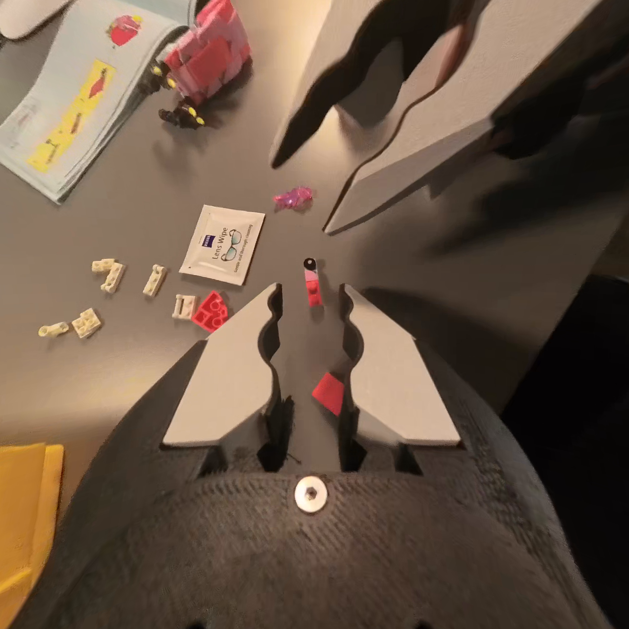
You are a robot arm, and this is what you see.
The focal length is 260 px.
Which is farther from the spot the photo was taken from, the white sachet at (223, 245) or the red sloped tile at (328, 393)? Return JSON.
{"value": "white sachet"}

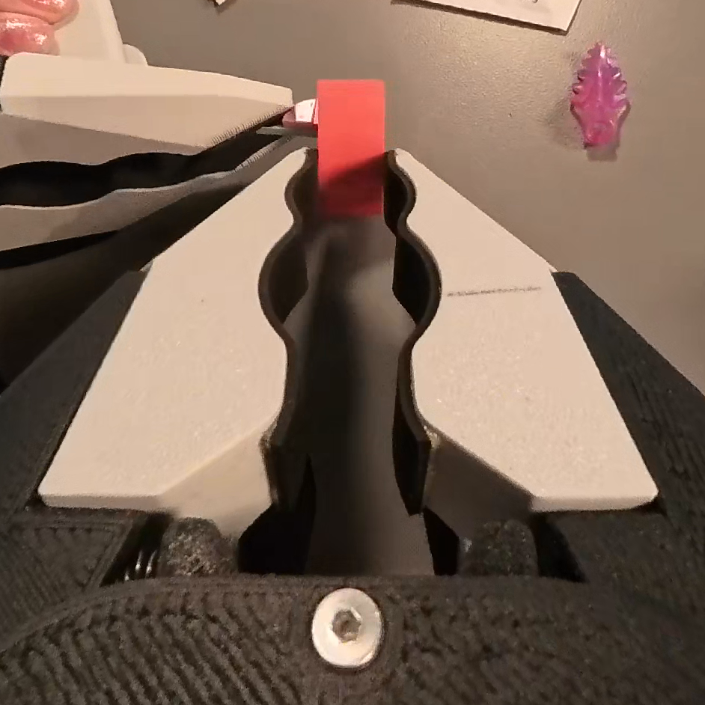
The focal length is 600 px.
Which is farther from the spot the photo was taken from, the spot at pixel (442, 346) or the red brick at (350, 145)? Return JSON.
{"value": "red brick at (350, 145)"}

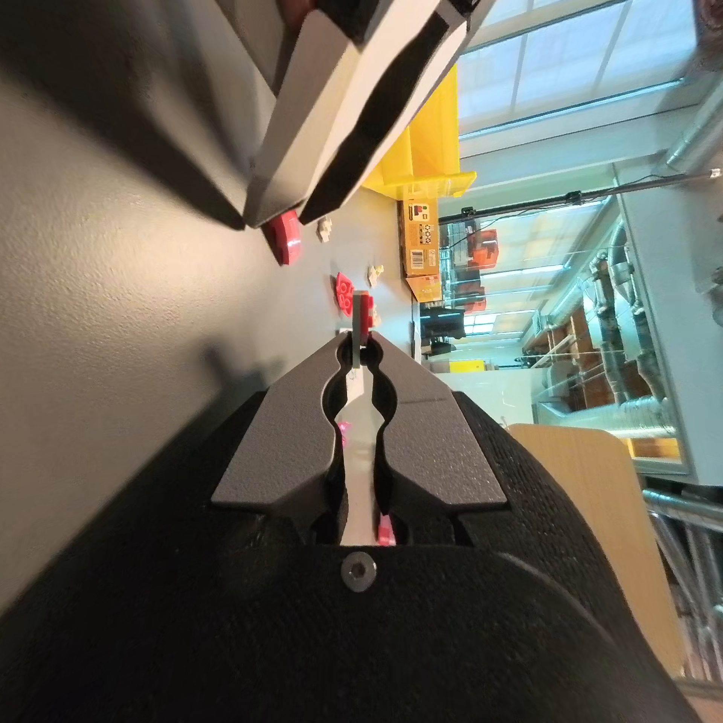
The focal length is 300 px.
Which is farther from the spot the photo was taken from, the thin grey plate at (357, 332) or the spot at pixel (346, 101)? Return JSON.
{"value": "thin grey plate at (357, 332)"}

